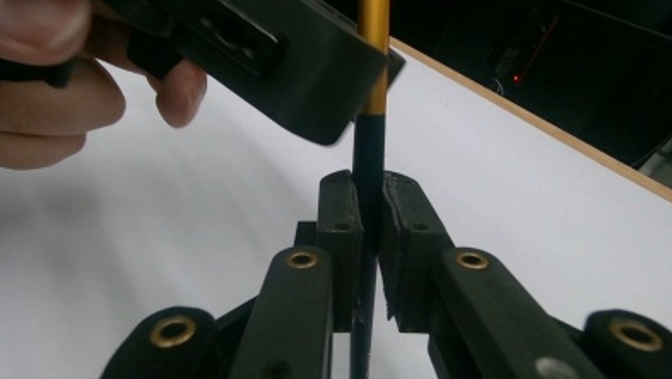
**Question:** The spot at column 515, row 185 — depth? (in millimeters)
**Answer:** The spot at column 515, row 185 appears at a camera distance of 294 mm.

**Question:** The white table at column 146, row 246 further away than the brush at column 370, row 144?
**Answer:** yep

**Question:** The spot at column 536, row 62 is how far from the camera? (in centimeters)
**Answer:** The spot at column 536, row 62 appears at a camera distance of 176.3 cm.

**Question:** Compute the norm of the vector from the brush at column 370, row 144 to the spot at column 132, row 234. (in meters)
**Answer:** Measured point to point, the brush at column 370, row 144 and the spot at column 132, row 234 are 0.147 m apart.

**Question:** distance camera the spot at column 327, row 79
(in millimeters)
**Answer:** The spot at column 327, row 79 has a depth from the camera of 70 mm.

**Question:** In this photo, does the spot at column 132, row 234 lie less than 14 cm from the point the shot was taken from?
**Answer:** nope

